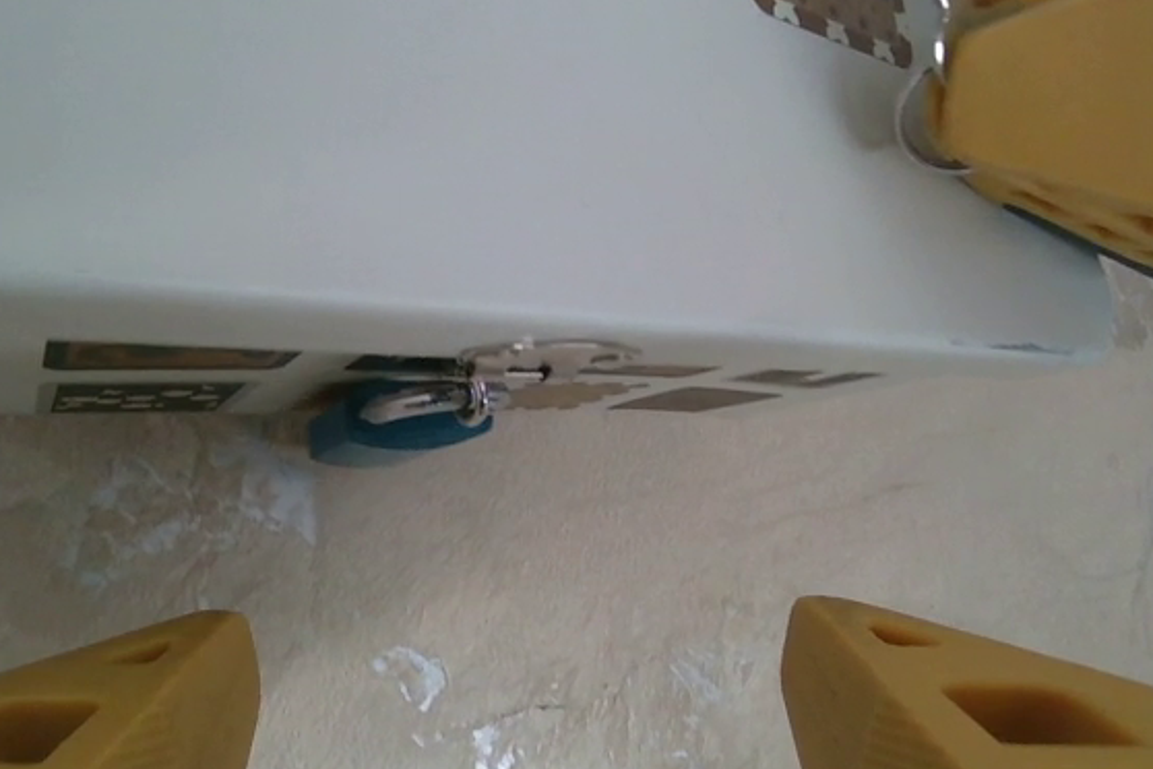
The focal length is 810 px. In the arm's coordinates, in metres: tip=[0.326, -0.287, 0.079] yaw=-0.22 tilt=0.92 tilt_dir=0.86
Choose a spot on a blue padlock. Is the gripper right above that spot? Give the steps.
Blue padlock: at (383, 422)
Where the gripper would land: (330, 627)
Offset right in the image ~ -0.011 m, after correcting for the viewing angle (in raw pixels, the point is right of the landing spot)
Offset up in the image ~ 0.027 m
Image right, in the arm's axes = (cos(yaw), sin(yaw)) = (cos(-0.22), sin(-0.22)) = (0.976, -0.218)
Image up, in the arm's axes = (-sin(yaw), cos(yaw)) = (0.218, 0.976)
Move = offset right * image right + offset up * image up = -0.011 * (0.976, -0.218) + 0.027 * (0.218, 0.976) = (-0.005, 0.029) m
Target = tip + move = (0.326, -0.287) + (-0.005, 0.029) = (0.321, -0.258) m
Distance to move = sqrt((-0.005)**2 + 0.029**2) = 0.029 m
Lined up (within 0.02 m)? 0.029 >= 0.02, so no
